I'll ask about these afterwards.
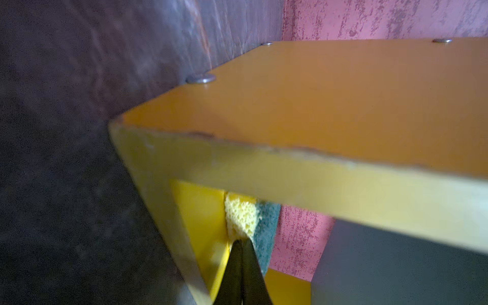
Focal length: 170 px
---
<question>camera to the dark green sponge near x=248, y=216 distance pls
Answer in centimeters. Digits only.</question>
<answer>8.8</answer>
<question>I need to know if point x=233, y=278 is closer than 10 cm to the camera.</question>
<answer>yes</answer>
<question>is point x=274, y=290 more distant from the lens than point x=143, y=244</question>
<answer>yes</answer>
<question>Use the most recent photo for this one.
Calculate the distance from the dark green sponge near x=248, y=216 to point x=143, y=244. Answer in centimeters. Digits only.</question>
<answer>4.8</answer>
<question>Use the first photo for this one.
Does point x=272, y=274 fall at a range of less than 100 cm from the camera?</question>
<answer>yes</answer>
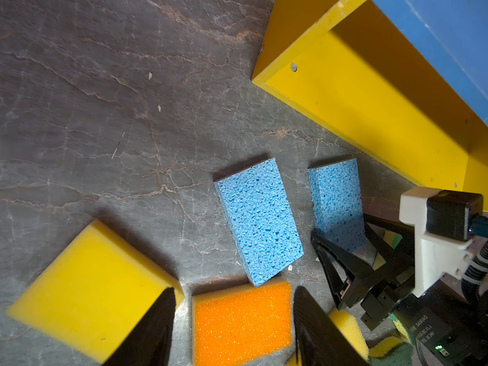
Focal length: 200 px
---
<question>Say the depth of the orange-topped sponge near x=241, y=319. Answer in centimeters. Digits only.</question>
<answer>22.0</answer>
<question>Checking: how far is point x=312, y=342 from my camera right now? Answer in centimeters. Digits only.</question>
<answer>7.5</answer>
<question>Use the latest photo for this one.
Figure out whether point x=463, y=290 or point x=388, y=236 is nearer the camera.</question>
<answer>point x=463, y=290</answer>
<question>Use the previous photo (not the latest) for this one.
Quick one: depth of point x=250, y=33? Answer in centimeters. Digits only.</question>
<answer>13.0</answer>
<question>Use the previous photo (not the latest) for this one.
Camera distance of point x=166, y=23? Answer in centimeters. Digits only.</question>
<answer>5.1</answer>
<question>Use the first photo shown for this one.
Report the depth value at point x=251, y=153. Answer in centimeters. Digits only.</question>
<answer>3.1</answer>
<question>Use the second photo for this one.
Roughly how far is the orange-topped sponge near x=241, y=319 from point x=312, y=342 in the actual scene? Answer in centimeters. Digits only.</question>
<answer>16.9</answer>
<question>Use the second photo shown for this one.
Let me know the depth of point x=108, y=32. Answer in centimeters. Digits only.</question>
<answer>17.8</answer>
